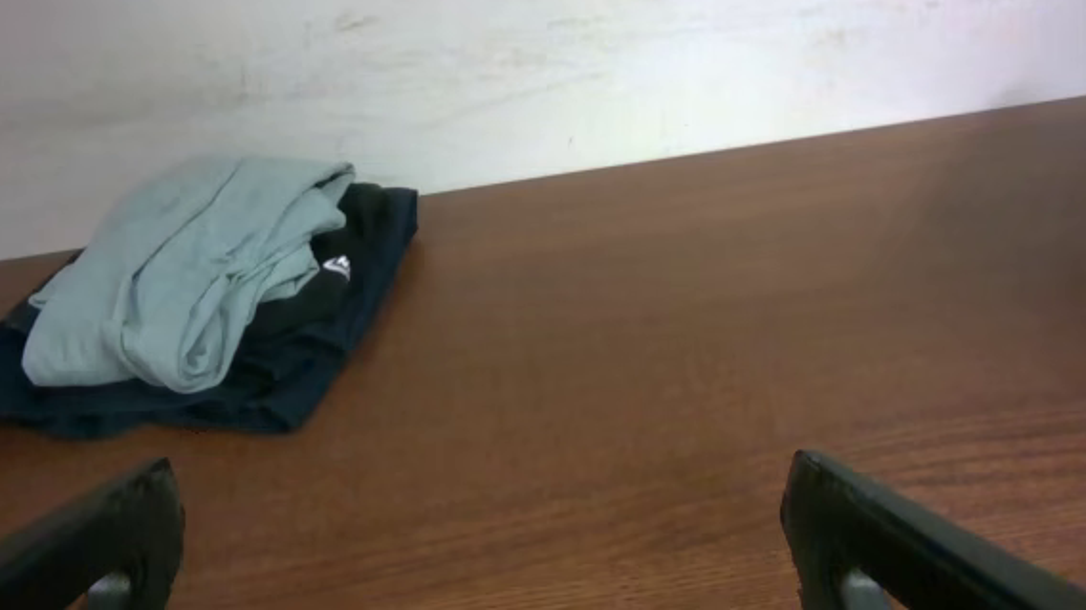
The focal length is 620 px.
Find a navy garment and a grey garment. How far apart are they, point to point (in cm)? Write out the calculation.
Navy garment: at (287, 364), depth ≈ 36.7 cm
Grey garment: at (199, 253), depth ≈ 38.9 cm
Difference across the image ≈ 9.1 cm
Depth difference = 38.9 − 36.7 = 2.2 cm
Straight-line distance = √(difference across the image² + depth difference²) = √(9.1² + 2.2²) = 9.4 cm
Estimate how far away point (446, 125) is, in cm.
59.6
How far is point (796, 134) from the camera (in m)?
0.636
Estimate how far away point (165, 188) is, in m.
0.462
